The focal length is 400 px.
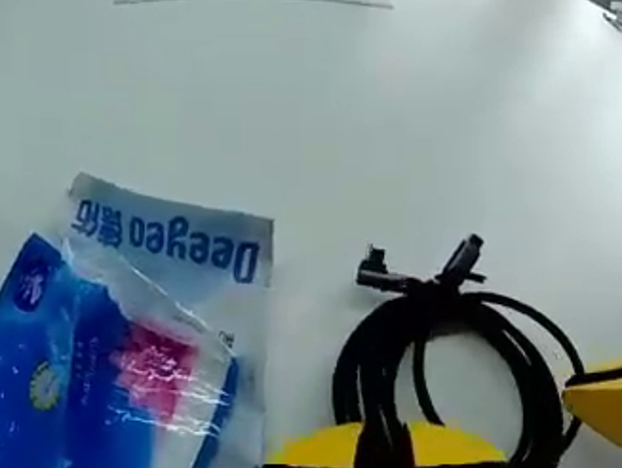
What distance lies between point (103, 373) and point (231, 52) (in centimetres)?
23.8

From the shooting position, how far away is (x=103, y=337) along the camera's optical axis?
117mm

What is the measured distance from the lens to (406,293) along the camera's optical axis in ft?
0.549

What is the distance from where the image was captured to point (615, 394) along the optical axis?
108mm

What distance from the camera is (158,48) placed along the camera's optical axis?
0.266m

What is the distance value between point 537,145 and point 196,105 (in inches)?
10.01

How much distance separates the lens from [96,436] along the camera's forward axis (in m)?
0.106

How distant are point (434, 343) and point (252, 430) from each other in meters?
0.089

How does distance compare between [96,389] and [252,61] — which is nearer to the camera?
[96,389]

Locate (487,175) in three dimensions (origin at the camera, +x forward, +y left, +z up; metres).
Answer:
(0.242, -0.114, 0.039)

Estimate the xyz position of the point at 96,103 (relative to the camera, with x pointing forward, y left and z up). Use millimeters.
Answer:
(222, 141, 82)

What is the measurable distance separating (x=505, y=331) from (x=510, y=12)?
56.2cm

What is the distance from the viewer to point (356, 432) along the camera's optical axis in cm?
10.1

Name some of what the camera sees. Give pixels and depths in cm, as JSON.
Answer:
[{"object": "counter", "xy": [333, 82], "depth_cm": 27.0}, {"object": "blue plastic tissue pack", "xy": [80, 432], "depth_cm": 10.4}]

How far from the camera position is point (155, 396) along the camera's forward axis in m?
0.122

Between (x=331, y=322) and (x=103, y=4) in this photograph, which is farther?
(x=103, y=4)

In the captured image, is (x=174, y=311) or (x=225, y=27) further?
(x=225, y=27)

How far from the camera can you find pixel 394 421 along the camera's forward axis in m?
0.138
